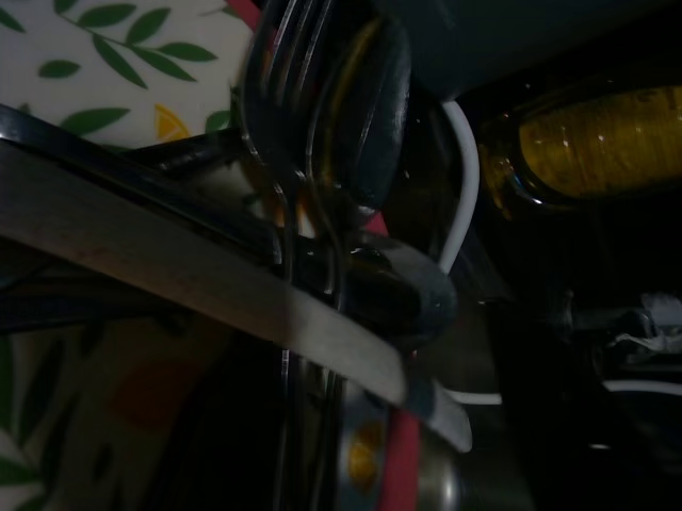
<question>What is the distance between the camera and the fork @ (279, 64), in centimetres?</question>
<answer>11.0 centimetres</answer>
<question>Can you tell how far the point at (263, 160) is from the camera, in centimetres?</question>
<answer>10.4 centimetres</answer>
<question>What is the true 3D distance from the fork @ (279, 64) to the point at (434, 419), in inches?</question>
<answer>3.6 inches</answer>
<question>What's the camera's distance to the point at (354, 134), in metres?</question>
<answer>0.116 metres</answer>
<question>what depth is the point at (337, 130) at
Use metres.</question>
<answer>0.115 metres</answer>
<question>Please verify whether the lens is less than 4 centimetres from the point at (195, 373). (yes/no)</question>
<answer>no</answer>
